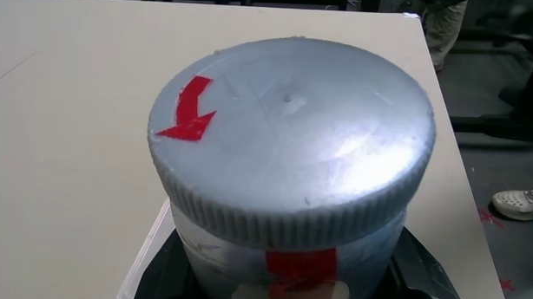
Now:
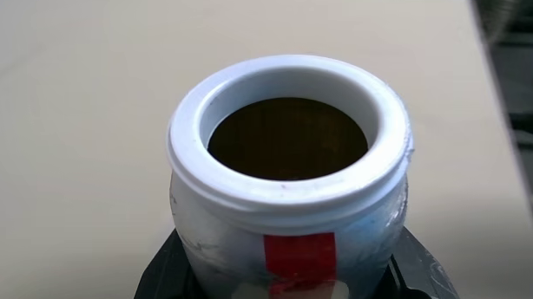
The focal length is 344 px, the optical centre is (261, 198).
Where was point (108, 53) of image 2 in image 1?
[51, 79]
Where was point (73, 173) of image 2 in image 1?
[17, 210]
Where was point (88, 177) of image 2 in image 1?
[34, 213]
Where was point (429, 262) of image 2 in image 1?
on the gripper
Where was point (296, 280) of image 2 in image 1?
on the gripper
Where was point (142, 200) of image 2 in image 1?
[92, 234]
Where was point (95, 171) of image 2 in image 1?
[40, 206]
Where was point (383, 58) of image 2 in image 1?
hidden
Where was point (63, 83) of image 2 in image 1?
[3, 113]
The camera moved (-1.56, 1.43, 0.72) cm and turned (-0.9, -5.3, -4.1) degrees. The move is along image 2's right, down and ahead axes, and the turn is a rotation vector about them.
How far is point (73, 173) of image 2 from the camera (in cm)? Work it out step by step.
Match in image 1: (17, 210)
Lens distortion: small
Corrected for the turn = (17, 210) rotated by (0.9, 5.3, 4.1) degrees = (62, 189)
Disparity in y = 189 − 173 = 16 px
Pixels from centre = 189 − 198 = -9 px
Depth = (focal length × move down − pixels from centre × move ahead) ÷ disparity = (344 × 1.43 − (-9) × 0.72) ÷ 16 = (491.92 − (-6.48)) ÷ 16 = 498.4 ÷ 16 = 31.1 cm
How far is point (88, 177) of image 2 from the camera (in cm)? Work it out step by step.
Match in image 1: (34, 213)
Lens distortion: small
Corrected for the turn = (34, 213) rotated by (0.9, 5.3, 4.1) degrees = (77, 193)
Disparity in y = 193 − 177 = 16 px
Pixels from centre = 193 − 198 = -5 px
Depth = (focal length × move down − pixels from centre × move ahead) ÷ disparity = (344 × 1.43 − (-5) × 0.72) ÷ 16 = (491.92 − (-3.6)) ÷ 16 = 495.52 ÷ 16 = 31.0 cm
